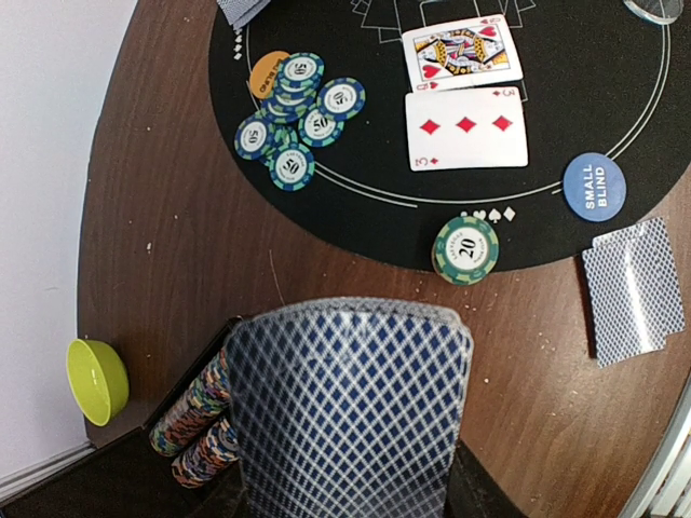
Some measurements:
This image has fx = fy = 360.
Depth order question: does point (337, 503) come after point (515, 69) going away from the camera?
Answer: no
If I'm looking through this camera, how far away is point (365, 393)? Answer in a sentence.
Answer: In camera coordinates, point (365, 393) has a depth of 0.071 metres.
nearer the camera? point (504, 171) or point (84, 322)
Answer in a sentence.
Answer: In the depth comparison of point (504, 171) and point (84, 322), the closer one is point (504, 171).
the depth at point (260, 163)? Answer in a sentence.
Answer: Along the camera's viewing axis, point (260, 163) is 0.299 metres out.
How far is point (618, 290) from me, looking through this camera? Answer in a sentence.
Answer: From where the picture was taken, point (618, 290) is about 0.206 metres away.
